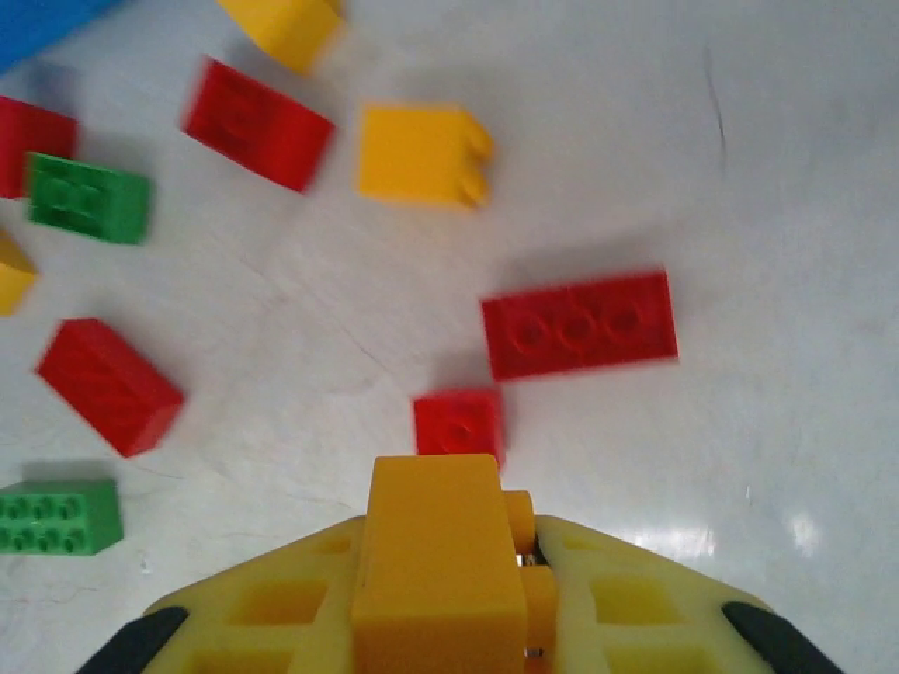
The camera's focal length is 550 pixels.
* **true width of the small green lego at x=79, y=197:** 30 mm
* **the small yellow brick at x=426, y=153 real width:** 33 mm
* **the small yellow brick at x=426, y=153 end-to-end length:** 48 mm
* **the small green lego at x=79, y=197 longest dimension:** 52 mm
